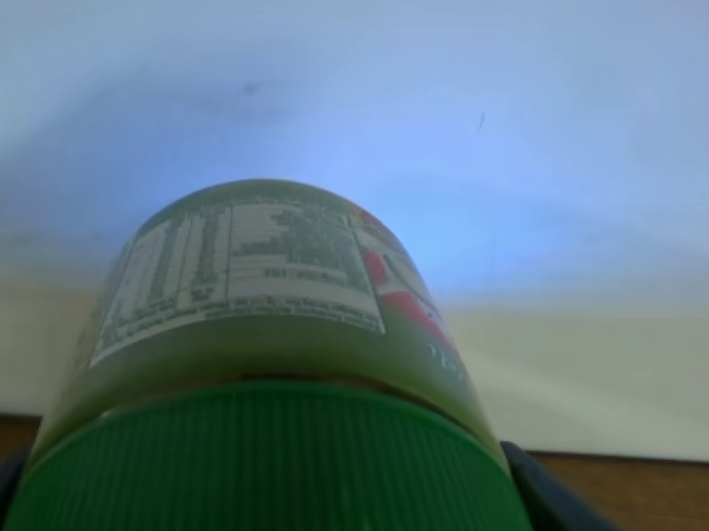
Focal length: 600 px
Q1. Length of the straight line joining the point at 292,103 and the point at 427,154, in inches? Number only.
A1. 1.5

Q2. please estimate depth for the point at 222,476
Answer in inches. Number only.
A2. 2.2

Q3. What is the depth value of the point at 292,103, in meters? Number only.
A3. 0.149

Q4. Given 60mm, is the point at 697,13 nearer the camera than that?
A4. no

